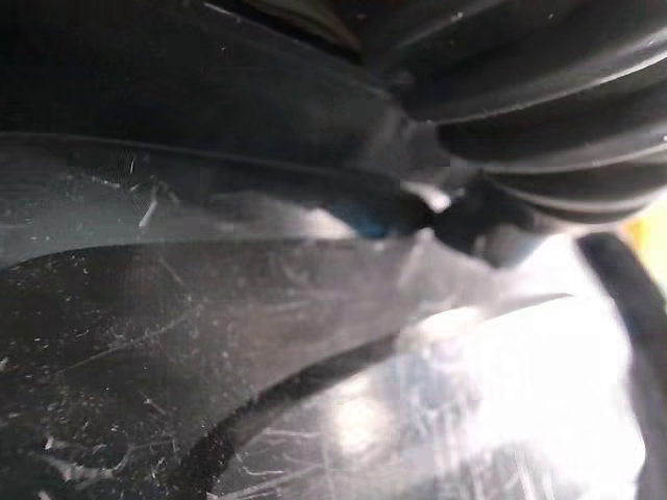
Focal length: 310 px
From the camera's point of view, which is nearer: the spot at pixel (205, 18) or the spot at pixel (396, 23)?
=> the spot at pixel (396, 23)
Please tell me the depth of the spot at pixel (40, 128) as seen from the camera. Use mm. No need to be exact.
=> 98 mm
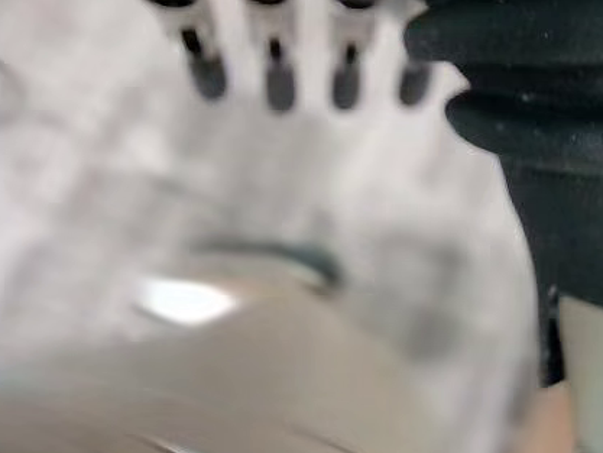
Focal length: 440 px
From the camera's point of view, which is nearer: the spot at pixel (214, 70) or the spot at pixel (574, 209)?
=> the spot at pixel (574, 209)
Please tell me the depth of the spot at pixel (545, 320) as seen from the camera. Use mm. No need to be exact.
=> 101 mm
